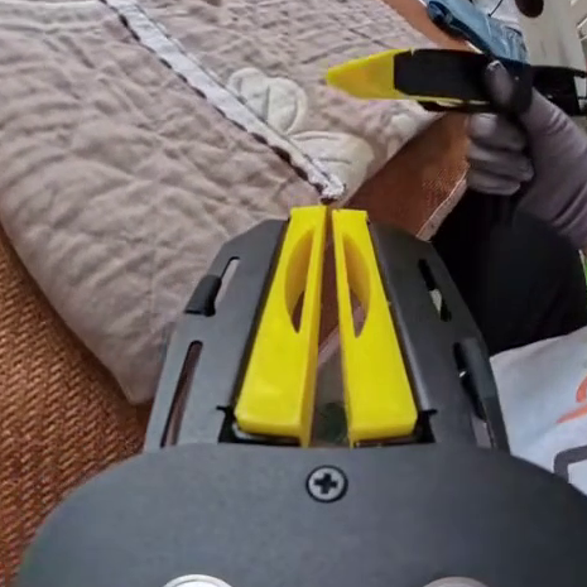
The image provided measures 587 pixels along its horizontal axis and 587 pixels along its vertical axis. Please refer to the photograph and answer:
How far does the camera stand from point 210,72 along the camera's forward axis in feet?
1.026

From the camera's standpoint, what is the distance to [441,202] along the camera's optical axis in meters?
0.450

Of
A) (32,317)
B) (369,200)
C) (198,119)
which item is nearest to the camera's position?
(32,317)

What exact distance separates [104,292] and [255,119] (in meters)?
0.214

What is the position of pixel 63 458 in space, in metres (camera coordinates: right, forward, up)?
(-0.140, 0.187, -0.107)

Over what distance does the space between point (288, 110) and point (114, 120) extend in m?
0.179

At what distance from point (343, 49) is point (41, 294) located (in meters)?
0.483

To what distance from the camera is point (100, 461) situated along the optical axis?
200 mm

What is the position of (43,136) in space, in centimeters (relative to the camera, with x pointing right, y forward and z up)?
(-17.5, 19.4, 9.4)

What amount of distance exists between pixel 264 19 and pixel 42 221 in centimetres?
40.0

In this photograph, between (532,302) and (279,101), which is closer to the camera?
(279,101)

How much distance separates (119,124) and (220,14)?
0.808 ft

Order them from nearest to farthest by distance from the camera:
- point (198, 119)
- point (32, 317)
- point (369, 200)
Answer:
point (32, 317)
point (198, 119)
point (369, 200)

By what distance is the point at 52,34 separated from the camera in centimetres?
22.1

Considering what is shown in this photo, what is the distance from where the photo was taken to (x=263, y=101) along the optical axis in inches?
12.96

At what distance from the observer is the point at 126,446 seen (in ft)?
0.691

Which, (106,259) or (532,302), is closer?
(106,259)

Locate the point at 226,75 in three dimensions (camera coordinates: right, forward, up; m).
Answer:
(-0.076, 0.322, 0.223)

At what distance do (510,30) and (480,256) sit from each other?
133.3 cm

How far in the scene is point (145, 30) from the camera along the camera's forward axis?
11.34 inches

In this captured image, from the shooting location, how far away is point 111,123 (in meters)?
0.239

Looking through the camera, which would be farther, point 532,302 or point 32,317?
point 532,302

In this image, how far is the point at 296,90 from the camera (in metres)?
0.353
